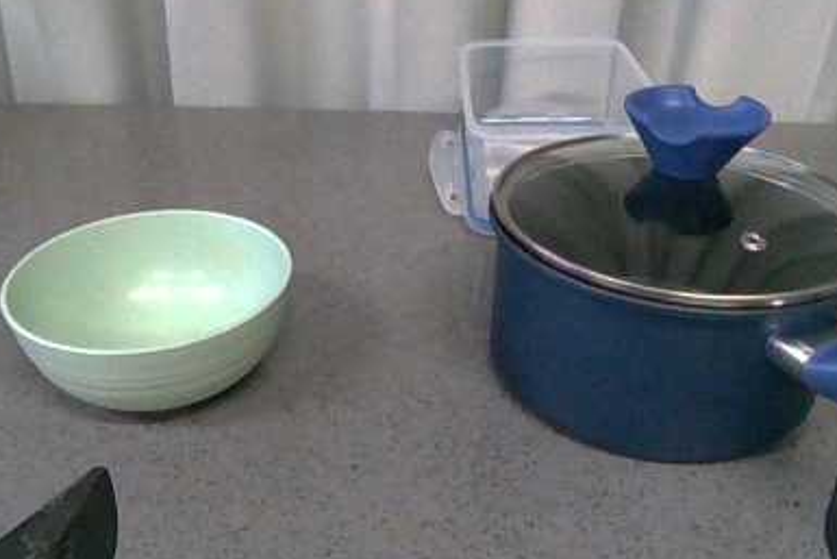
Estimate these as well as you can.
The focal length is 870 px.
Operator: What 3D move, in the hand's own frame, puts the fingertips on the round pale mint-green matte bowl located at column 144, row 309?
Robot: Left: 13.7 cm, down: 16.8 cm, forward: 32.1 cm
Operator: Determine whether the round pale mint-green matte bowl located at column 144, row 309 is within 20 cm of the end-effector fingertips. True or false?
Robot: False
